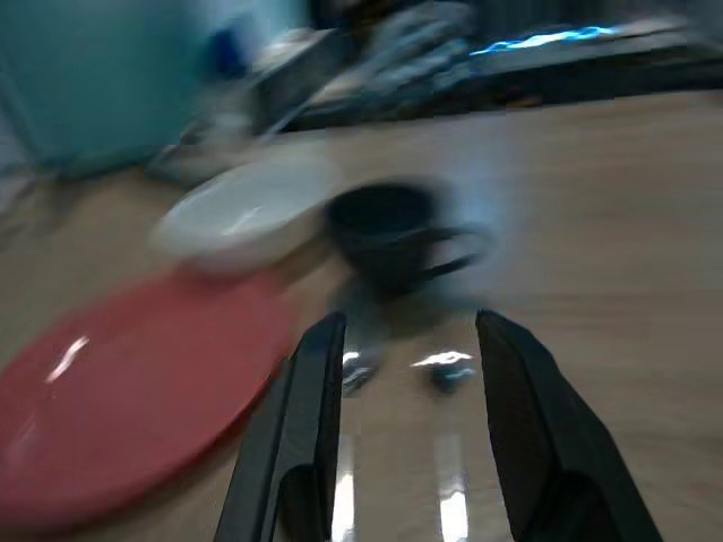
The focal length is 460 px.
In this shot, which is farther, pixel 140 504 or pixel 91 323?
pixel 91 323

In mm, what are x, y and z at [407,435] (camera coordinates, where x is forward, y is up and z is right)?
(233, -83, 23)

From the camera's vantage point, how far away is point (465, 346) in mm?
276

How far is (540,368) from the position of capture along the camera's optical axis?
0.267 feet

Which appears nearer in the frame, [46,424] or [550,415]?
[550,415]

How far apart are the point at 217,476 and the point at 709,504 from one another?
8.48 inches

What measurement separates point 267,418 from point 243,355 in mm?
241

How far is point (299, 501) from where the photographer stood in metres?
0.067

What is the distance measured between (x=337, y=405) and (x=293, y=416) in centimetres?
1.7

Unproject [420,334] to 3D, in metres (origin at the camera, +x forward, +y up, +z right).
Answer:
(0.293, -0.040, 0.037)

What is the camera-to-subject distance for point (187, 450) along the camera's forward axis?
24.7 centimetres

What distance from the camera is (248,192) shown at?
1.555ft

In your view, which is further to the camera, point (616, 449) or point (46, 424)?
point (46, 424)

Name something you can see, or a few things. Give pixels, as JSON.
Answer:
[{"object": "cup", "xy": [389, 235]}]

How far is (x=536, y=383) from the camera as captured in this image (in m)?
0.078

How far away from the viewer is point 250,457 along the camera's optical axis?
0.222 ft

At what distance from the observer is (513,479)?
0.267 ft

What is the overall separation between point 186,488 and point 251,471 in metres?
0.200
